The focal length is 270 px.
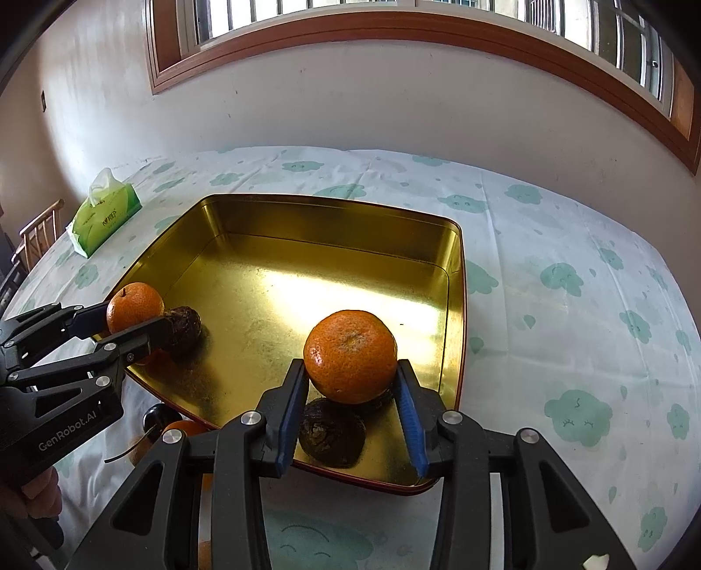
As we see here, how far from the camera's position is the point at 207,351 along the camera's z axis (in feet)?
0.566

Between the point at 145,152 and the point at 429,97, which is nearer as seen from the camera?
the point at 429,97

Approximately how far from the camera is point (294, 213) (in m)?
0.221

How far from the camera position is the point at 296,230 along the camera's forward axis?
0.235m

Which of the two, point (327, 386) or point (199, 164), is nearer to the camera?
point (327, 386)

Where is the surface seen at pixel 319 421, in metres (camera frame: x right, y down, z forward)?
(-0.014, 0.058, 0.117)

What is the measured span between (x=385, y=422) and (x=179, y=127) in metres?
0.942

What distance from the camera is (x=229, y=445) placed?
6.2 cm

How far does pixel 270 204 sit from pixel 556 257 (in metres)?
0.302

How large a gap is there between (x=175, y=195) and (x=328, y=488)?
457mm

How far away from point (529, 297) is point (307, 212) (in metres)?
0.206

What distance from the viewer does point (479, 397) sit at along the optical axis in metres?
0.146

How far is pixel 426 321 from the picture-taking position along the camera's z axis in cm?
18.5

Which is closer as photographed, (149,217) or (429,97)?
(149,217)

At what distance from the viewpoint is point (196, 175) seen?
40.6cm

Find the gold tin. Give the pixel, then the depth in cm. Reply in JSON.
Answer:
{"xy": [307, 280], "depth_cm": 21.5}

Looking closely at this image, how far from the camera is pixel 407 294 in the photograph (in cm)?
20.2

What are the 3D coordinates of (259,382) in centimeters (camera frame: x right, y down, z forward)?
(-5.7, 5.4, 15.9)
